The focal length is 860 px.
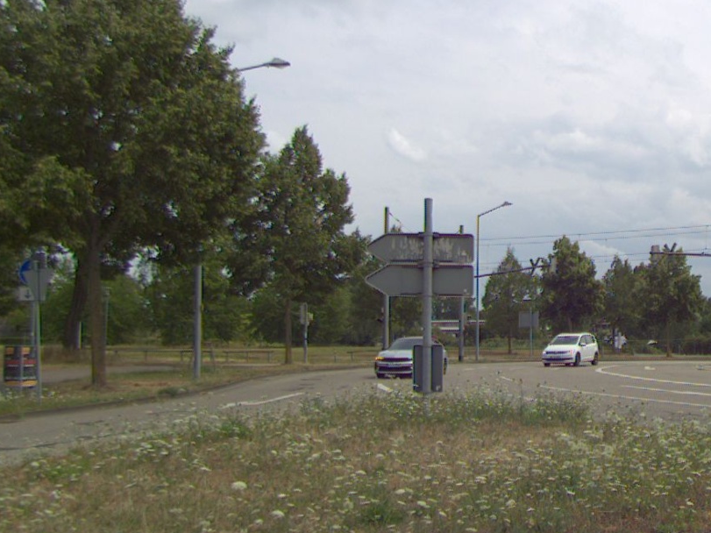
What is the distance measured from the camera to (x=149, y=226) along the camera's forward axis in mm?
27628

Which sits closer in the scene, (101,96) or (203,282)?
(101,96)

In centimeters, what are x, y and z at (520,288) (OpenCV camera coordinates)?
(1393, 177, 7228)

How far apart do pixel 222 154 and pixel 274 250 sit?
651 inches

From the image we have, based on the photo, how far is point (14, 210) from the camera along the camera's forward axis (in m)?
21.1

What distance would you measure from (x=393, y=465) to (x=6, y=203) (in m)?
15.1

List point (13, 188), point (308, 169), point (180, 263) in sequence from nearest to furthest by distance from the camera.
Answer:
point (13, 188) → point (180, 263) → point (308, 169)

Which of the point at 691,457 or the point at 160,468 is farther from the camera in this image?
the point at 160,468

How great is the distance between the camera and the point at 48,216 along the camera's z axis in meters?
22.4

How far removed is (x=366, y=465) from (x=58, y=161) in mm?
17796

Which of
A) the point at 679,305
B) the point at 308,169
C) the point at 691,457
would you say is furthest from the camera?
the point at 679,305

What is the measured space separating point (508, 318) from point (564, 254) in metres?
10.2

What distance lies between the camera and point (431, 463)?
8.29 meters

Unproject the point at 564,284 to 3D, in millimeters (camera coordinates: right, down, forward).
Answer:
(16236, 1309, 66126)

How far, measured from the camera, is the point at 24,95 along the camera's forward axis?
73.6 ft

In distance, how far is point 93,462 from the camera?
8.56m

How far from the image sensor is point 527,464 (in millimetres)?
7273

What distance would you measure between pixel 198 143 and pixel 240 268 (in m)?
16.5

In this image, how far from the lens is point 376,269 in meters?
14.3

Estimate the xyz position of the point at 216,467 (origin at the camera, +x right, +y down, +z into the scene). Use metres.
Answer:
(-1.30, 1.89, 8.81)

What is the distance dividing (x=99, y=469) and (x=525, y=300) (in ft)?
214

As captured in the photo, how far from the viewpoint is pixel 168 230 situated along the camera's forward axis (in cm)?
2653

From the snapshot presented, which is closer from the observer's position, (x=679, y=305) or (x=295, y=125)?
(x=295, y=125)
